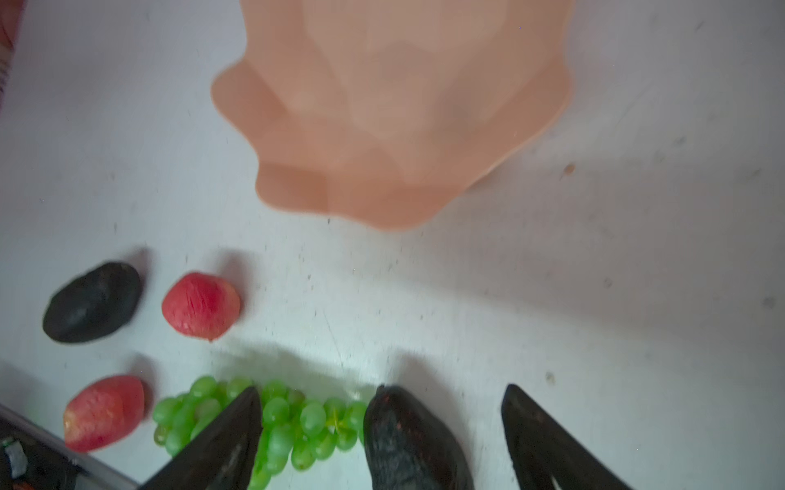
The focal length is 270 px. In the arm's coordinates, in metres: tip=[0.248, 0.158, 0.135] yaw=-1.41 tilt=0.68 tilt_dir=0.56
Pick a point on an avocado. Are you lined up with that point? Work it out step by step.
Avocado: pixel (415, 458)
Going straight down, the gripper lands at: (424, 337)
Gap right in the image ≈ 0.000 m
Gap up in the image ≈ -0.056 m
Image right, in the arm's axes = (cos(yaw), sin(yaw)) = (cos(-1.41), sin(-1.41)) = (0.160, -0.987)
Image up, in the arm's axes = (-sin(yaw), cos(yaw)) = (0.987, 0.160)
Move = gap right * image right + gap up * image up = 0.000 * (0.160, -0.987) + (-0.056) * (0.987, 0.160) = (-0.055, -0.009) m
New position = tip + move = (0.248, 0.158) + (-0.055, -0.009) = (0.193, 0.149) m
Distance to move = sqrt((-0.055)^2 + (-0.009)^2) = 0.056 m
Lined up (within 0.02 m)? 0.056 >= 0.02, so no
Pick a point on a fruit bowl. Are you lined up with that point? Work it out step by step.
Fruit bowl: pixel (380, 99)
Going straight down, the gripper lands at: (424, 337)
Gap right in the image ≈ -0.030 m
Gap up in the image ≈ 0.184 m
Image right, in the arm's axes = (cos(yaw), sin(yaw)) = (cos(-1.41), sin(-1.41)) = (0.160, -0.987)
Image up, in the arm's axes = (-sin(yaw), cos(yaw)) = (0.987, 0.160)
Move = gap right * image right + gap up * image up = -0.030 * (0.160, -0.987) + 0.184 * (0.987, 0.160) = (0.177, 0.059) m
New position = tip + move = (0.248, 0.158) + (0.177, 0.059) = (0.425, 0.217) m
Distance to move = sqrt(0.177^2 + 0.059^2) = 0.187 m
Lined up (within 0.02 m)? 0.187 >= 0.02, so no
